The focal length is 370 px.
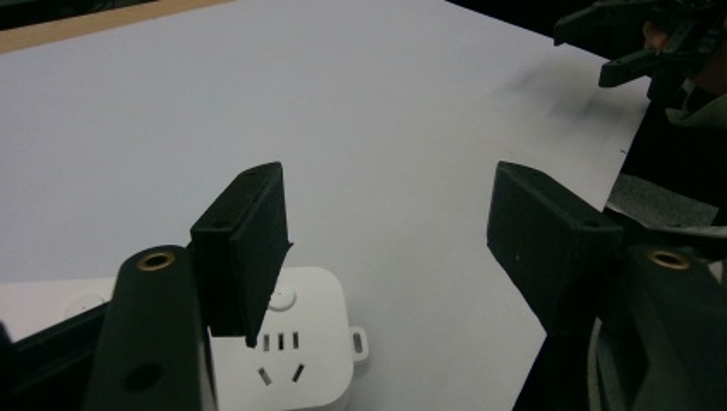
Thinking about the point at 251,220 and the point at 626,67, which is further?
the point at 626,67

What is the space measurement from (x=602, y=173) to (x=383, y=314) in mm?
254

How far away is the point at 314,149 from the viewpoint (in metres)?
0.313

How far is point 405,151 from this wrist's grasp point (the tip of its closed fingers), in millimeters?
224

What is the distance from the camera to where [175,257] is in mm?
73

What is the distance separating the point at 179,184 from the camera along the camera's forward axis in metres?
0.268

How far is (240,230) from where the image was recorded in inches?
3.00

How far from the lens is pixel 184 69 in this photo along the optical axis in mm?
385

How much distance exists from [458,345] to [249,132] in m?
0.236

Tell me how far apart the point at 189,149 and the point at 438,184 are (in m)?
0.201

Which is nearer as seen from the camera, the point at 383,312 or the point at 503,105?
the point at 383,312

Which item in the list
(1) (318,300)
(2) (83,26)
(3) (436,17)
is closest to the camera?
(1) (318,300)

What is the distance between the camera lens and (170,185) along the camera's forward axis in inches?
10.46

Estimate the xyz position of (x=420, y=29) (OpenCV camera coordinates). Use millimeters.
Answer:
(83, -255, 536)

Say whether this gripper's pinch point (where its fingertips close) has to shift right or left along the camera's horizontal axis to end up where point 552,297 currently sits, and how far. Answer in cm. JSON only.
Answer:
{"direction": "right", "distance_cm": 3.6}

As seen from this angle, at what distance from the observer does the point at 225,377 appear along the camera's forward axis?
0.151m

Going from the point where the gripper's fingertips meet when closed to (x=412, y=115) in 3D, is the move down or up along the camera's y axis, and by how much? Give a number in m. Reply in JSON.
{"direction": "up", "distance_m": 0.085}

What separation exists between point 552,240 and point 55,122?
1.219 feet

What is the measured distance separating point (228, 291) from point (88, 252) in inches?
7.77

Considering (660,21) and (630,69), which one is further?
(660,21)

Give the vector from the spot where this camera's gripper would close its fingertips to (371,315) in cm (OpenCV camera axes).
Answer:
(0.0, 6.8, 10.5)

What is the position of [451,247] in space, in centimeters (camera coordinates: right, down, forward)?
(6.0, 2.8, 25.5)

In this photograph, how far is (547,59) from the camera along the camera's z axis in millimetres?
512

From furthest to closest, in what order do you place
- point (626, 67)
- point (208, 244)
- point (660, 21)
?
point (660, 21) → point (626, 67) → point (208, 244)

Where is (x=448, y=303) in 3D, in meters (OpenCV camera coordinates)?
(0.051, 0.059, 0.223)

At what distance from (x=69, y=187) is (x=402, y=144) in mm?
252

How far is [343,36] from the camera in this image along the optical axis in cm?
49.1
